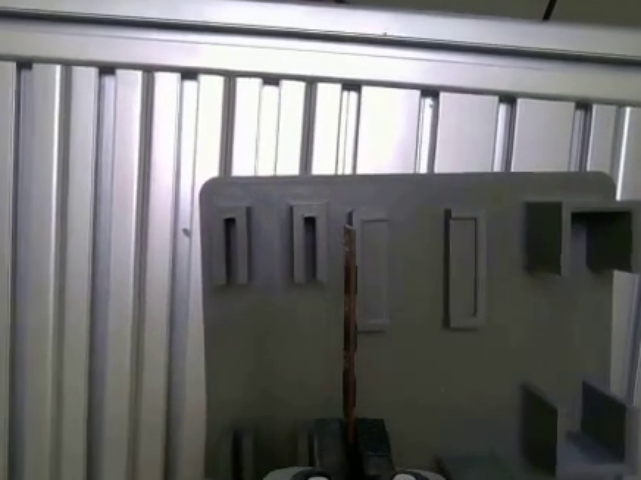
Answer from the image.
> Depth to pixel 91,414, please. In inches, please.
~11.3 inches
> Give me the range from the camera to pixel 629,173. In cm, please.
~30.1 centimetres
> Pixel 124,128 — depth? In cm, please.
~28.0 centimetres
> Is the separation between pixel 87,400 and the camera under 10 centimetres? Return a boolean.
False
